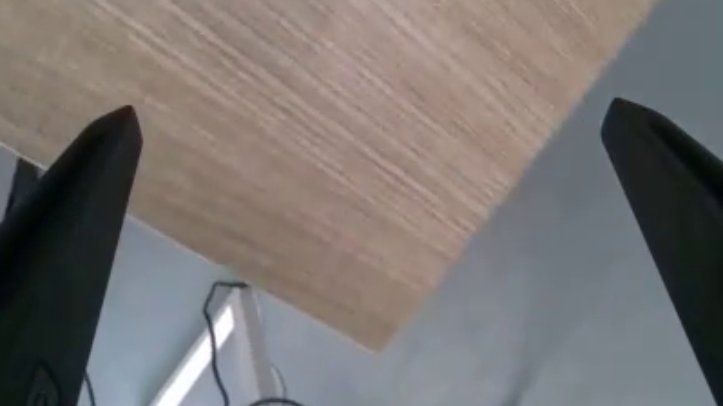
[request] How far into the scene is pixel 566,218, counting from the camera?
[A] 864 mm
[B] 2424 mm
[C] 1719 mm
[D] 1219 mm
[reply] [D] 1219 mm
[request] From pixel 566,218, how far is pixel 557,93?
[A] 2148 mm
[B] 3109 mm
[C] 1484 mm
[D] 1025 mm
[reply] [D] 1025 mm
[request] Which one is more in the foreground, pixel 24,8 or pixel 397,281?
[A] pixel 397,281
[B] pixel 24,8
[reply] [B] pixel 24,8
